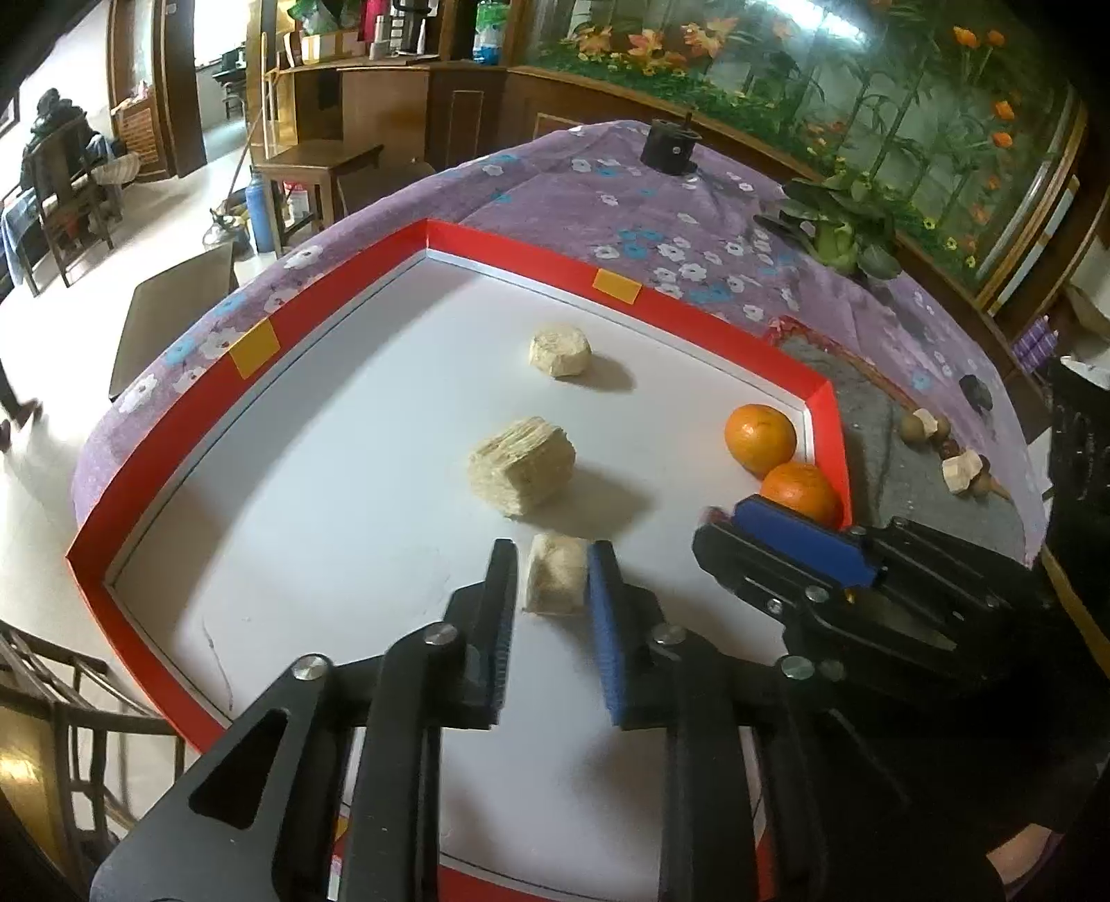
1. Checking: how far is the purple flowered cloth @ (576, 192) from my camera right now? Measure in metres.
About 0.337 m
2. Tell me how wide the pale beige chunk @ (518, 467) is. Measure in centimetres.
About 3.5 cm
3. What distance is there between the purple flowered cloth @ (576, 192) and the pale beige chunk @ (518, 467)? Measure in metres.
About 0.321 m
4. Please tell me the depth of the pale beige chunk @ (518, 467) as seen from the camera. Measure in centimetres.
About 12.9 cm
